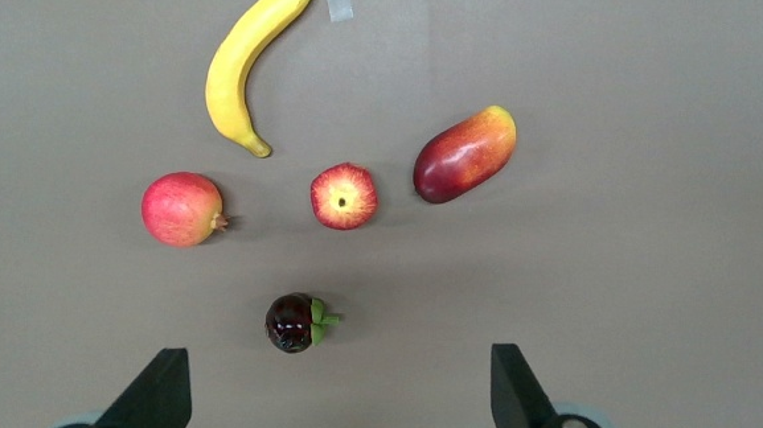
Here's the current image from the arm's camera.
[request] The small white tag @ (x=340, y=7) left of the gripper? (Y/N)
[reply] Y
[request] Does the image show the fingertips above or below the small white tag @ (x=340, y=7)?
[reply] below
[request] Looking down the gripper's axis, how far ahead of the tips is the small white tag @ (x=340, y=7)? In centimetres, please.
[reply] 39.1 centimetres
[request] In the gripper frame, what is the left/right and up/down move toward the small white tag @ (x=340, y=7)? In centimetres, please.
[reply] 2.7 centimetres to the left, 19.3 centimetres up
